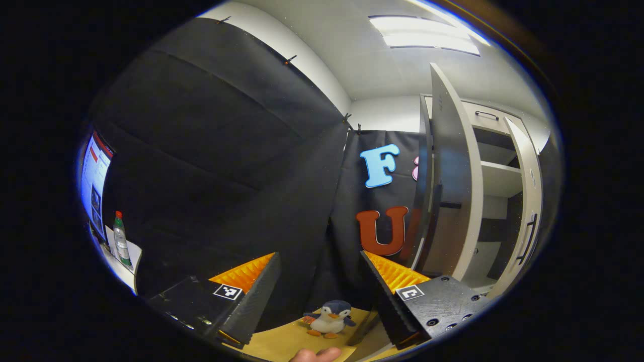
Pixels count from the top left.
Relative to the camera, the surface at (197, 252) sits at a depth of 0.407 m.
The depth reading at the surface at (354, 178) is 1.249 m.
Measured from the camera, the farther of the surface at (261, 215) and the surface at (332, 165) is the surface at (332, 165).
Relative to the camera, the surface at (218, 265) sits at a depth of 0.474 m.
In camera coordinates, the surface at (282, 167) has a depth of 0.741 m.
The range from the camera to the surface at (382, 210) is 1.069 m.
